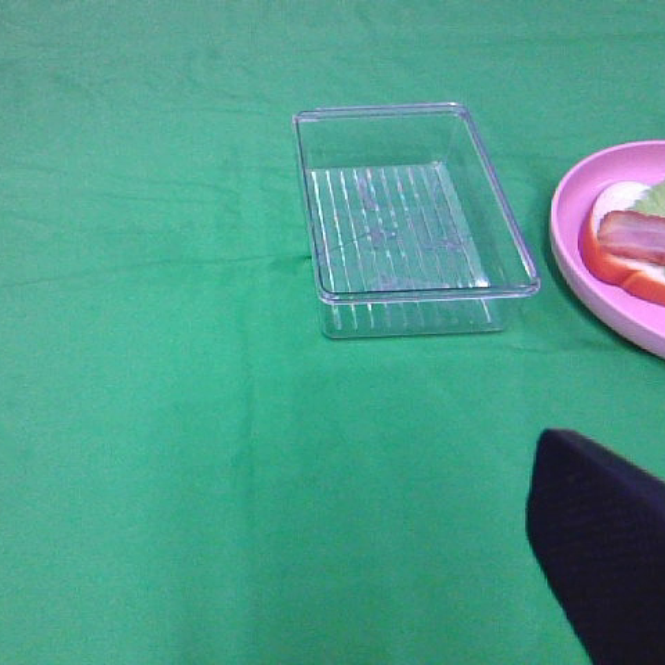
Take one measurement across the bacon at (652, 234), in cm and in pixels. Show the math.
Physical size: about 2.8 cm
Edges: (647, 260), (656, 217)
Size in pixels = sqrt((656 - 647)^2 + (260 - 217)^2) = 44 px
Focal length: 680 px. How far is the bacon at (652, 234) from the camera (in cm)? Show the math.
Depth = focal length * physical size / size in pixels = 680 * 2.8 / 44 = 43.3 cm
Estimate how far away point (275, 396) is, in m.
0.415
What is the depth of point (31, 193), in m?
0.536
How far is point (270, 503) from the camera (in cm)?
37.3
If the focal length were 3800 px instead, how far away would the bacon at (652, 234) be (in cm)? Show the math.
Depth = focal length * physical size / size in pixels = 3800 * 2.8 / 44 = 241.8 cm
